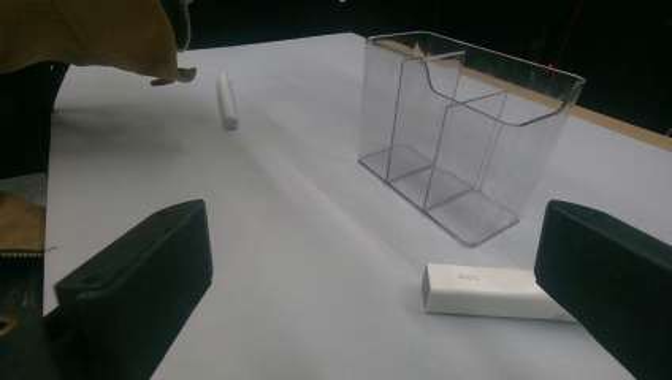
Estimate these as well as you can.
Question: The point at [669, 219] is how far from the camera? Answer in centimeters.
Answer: That's 25.3 cm.

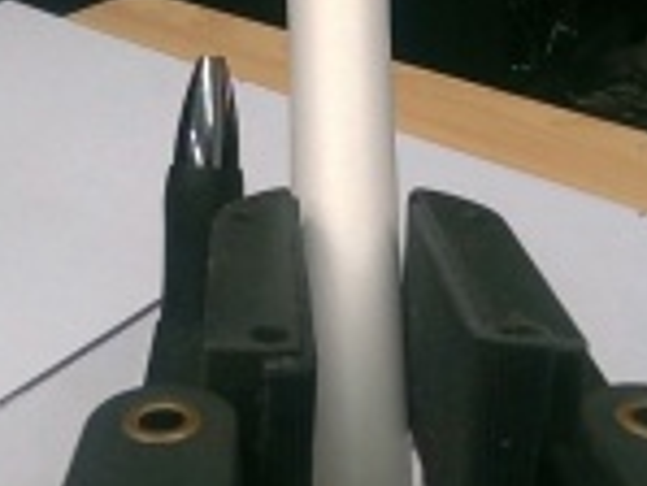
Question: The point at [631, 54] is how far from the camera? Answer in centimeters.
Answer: That's 219.1 cm.

